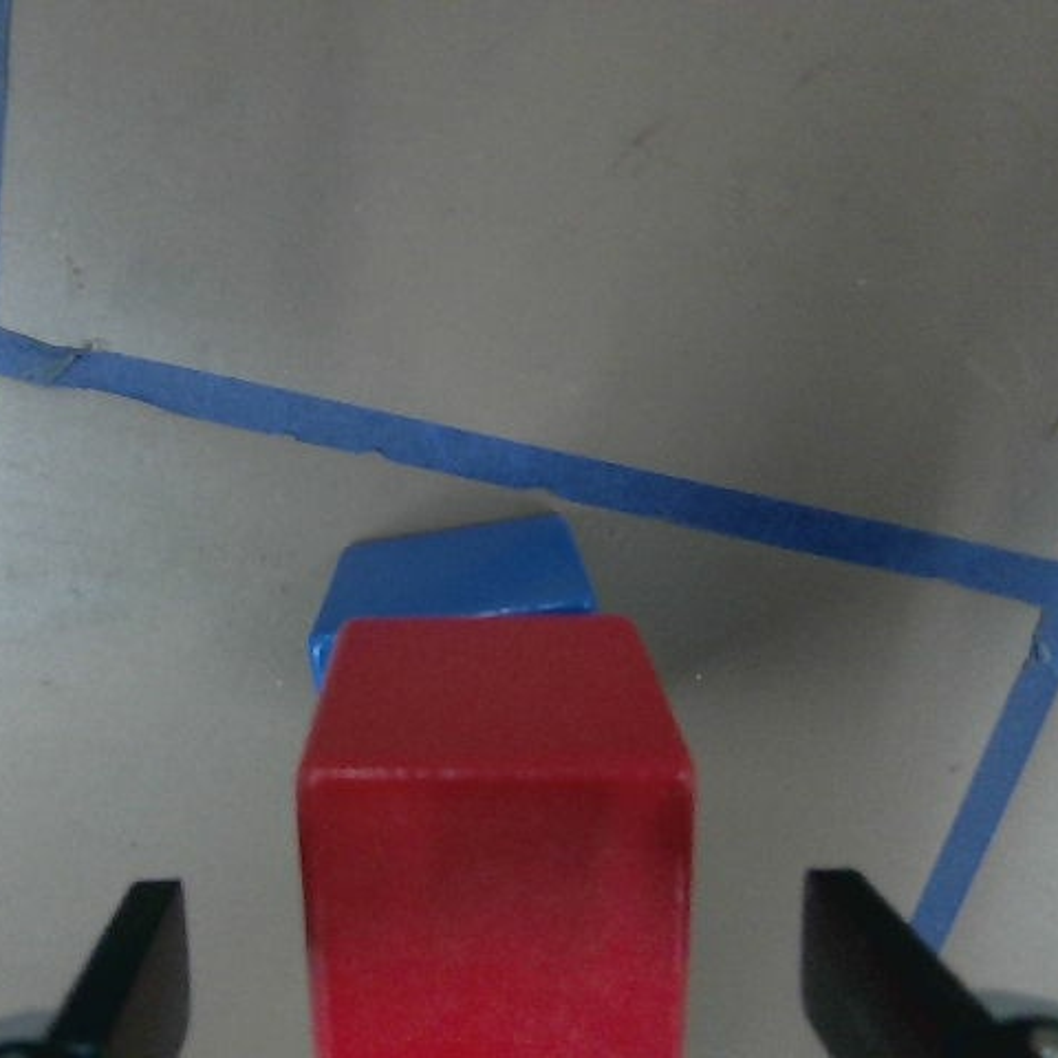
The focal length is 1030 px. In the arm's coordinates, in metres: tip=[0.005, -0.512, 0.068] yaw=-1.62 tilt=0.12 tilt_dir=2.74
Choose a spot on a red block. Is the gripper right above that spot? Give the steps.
Red block: at (499, 765)
Going straight down, the gripper lands at: (487, 898)
Error right in the image ~ 0.000 m
Error up in the image ~ 0.037 m
Image right, in the arm's axes = (cos(yaw), sin(yaw)) = (cos(-1.62), sin(-1.62)) = (-0.049, -0.999)
Image up, in the arm's axes = (-sin(yaw), cos(yaw)) = (0.999, -0.049)
Move = error right * image right + error up * image up = 0.000 * (-0.049, -0.999) + 0.037 * (0.999, -0.049) = (0.037, -0.002) m
New position = tip + move = (0.005, -0.512) + (0.037, -0.002) = (0.042, -0.514) m
Distance to move = sqrt(0.037**2 + (-0.002)**2) = 0.037 m
Lined up (within 0.02 m)? 0.037 >= 0.02, so no
